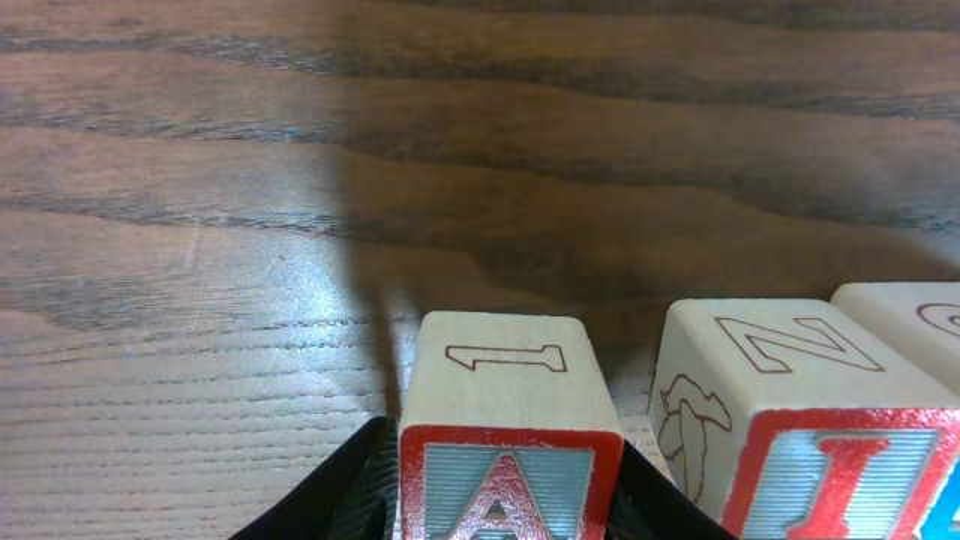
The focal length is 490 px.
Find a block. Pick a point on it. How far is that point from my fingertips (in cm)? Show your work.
Where the fingertips would meet: pixel (479, 443), depth ≈ 9.5 cm
Block: pixel (512, 434), depth ≈ 6.6 cm
Ahead = object depth - fingertip depth = 6.6 - 9.5 = -2.9 cm
Right of the fingertips ≈ 0.5 cm
Down from the fingertips ≈ -1.2 cm
Straight-line distance = √(ahead² + right² + down²) = √((-2.9)² + 0.5² + (-1.2)²) = 3.2 cm
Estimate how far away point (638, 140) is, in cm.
7.7
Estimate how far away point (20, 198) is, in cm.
8.0
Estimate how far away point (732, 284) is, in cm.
8.8
